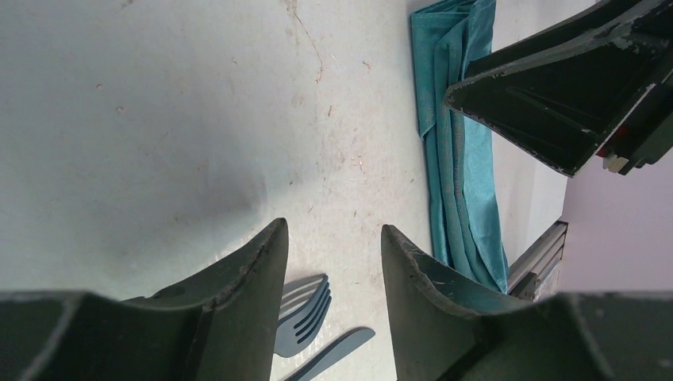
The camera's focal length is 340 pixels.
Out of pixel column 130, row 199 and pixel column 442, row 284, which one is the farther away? Pixel column 130, row 199.
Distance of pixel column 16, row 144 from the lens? 9.4 centimetres.
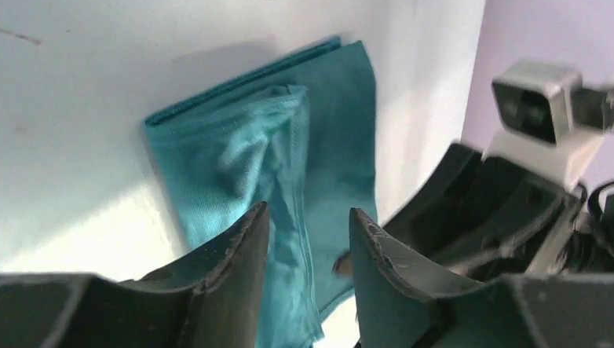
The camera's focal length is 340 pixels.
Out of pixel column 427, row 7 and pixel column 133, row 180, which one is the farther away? Pixel column 427, row 7.
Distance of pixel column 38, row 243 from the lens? 11.3 centimetres.
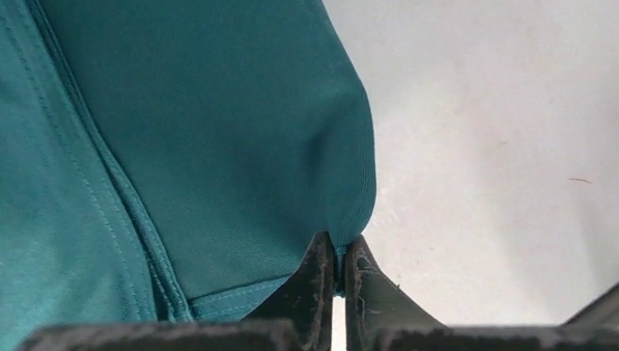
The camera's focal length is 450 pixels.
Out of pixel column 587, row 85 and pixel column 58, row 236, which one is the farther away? Pixel column 587, row 85.
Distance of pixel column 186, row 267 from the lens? 17.7 centimetres.
